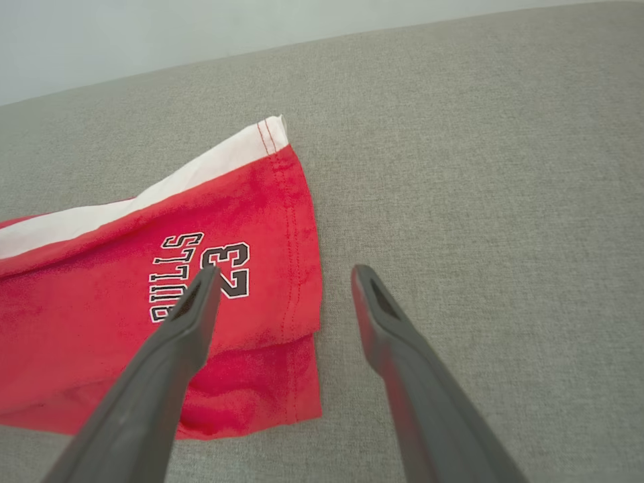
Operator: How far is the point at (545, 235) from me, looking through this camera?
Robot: roughly 7.6 inches
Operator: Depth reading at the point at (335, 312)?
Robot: roughly 7.2 inches
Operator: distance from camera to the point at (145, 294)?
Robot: roughly 7.3 inches
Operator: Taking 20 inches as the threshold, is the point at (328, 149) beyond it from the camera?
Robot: no
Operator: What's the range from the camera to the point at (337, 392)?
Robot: roughly 6.6 inches
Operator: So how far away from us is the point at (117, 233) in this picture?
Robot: roughly 7.8 inches
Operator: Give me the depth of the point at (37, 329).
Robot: roughly 7.1 inches
